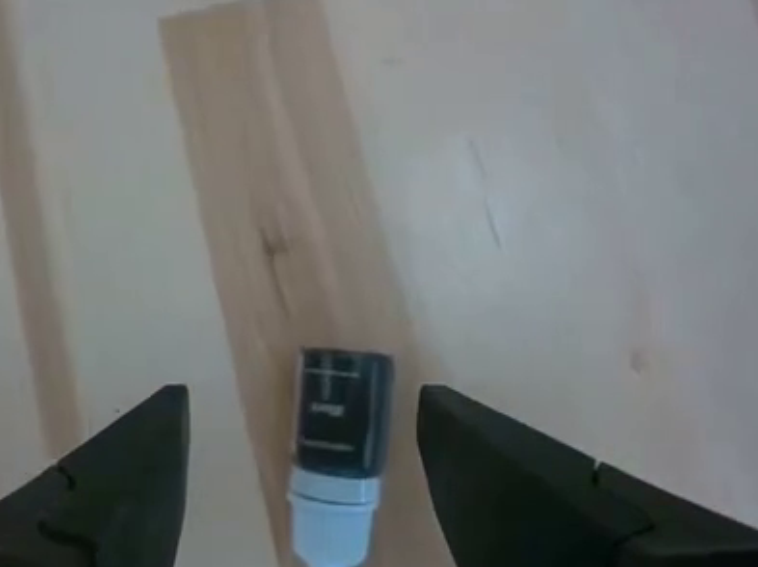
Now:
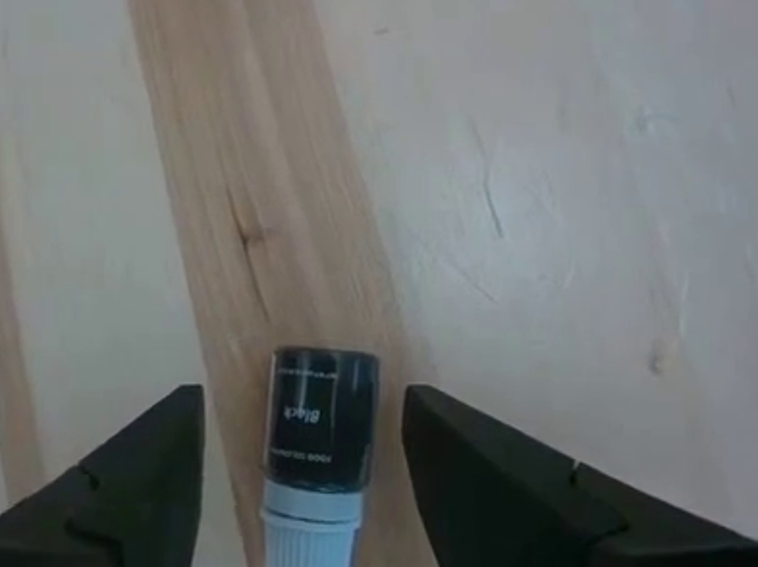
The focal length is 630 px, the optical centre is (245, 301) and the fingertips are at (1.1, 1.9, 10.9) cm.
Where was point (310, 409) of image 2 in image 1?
[334, 404]
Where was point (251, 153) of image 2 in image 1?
[275, 172]
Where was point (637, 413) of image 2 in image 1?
[622, 407]
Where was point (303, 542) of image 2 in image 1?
[326, 522]
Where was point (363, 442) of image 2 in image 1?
[380, 433]
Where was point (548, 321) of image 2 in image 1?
[542, 323]
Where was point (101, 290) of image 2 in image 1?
[137, 296]
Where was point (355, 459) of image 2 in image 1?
[374, 449]
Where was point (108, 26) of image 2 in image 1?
[143, 54]
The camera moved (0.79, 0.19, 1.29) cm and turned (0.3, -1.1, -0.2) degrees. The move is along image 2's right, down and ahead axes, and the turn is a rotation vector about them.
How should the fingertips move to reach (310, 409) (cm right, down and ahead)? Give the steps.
Match in image 1: (334, 404)
Lens distortion: small
Corrected for the turn = (334, 404) rotated by (-0.3, 1.1, 0.2) degrees = (346, 408)
Disparity in x = 346 - 310 = 36 px
Pixels from centre = 346 - 245 = 101 px
Depth = (focal length * move right - pixels from centre * move ahead) / disparity = (630 * 0.79 - 101 * 1.29) / 36 = (497.7 - 130.29) / 36 = 367.41 / 36 = 10.2 cm
Right of the camera = (x - centre x) * depth / focal length = (310 - 245) * 10.2 / 630 = 1.1 cm
Down from the camera = (y - centre y) * depth / focal length = (409 - 301) * 10.2 / 630 = 1.7 cm
Offset = (right, down, depth) - fingertips = (1.1, 1.7, 10.2) - (1.1, 1.9, 10.9) = (0.0, -0.2, -0.7) cm
Between the fingers? yes
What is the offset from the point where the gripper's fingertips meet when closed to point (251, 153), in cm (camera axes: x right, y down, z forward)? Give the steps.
Match in image 1: (275, 172)
Lens distortion: small
Corrected for the turn = (275, 172) rotated by (-0.3, 1.1, 0.2) degrees = (288, 175)
Disparity in x = 288 - 251 = 37 px
Pixels from centre = 288 - 245 = 43 px
Depth = (focal length * move right - pixels from centre * move ahead) / disparity = (630 * 0.79 - 43 * 1.29) / 37 = (497.7 - 55.47) / 37 = 442.23 / 37 = 12.0 cm
Right of the camera = (x - centre x) * depth / focal length = (251 - 245) * 12.0 / 630 = 0.1 cm
Down from the camera = (y - centre y) * depth / focal length = (153 - 301) * 12.0 / 630 = -2.8 cm
Offset = (right, down, depth) - fingertips = (0.1, -2.8, 12.0) - (1.1, 1.9, 10.9) = (-1.0, -4.7, 1.1) cm
Between the fingers? no
